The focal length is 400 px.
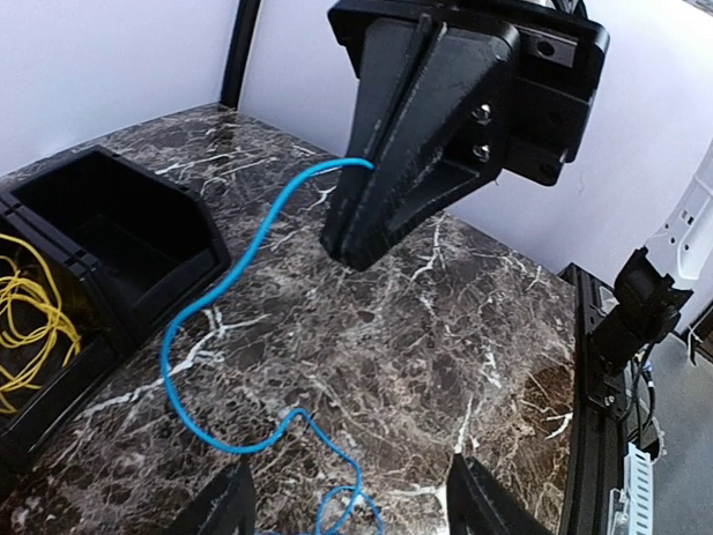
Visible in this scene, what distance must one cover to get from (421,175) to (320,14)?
64.3cm

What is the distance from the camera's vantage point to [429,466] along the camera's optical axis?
0.270 meters

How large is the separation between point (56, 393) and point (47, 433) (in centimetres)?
2.5

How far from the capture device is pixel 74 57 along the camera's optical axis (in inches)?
15.37

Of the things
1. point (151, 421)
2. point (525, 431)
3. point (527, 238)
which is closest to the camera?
point (151, 421)

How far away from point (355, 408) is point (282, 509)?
99 mm

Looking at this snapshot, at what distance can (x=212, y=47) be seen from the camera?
0.624 meters

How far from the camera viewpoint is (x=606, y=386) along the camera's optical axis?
0.385m

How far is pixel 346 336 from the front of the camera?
34.7 centimetres

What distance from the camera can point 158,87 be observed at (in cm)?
56.7

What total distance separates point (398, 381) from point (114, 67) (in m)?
0.576

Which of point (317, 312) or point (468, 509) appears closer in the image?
point (468, 509)

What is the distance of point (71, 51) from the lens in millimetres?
380

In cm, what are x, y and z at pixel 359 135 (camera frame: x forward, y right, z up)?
(11.6, 0.1, 4.0)

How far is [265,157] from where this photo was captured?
21.84 inches

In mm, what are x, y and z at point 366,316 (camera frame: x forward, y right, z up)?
(375, 10, -46)

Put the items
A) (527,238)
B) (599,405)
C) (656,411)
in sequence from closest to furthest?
(599,405) → (656,411) → (527,238)

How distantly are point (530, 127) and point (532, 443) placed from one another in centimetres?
29.1

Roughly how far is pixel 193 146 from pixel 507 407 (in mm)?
521

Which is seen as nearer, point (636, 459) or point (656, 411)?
point (636, 459)

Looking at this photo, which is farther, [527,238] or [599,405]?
[527,238]

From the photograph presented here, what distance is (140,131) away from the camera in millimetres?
518

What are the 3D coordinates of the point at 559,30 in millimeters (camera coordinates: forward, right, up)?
(99, 65, 75)
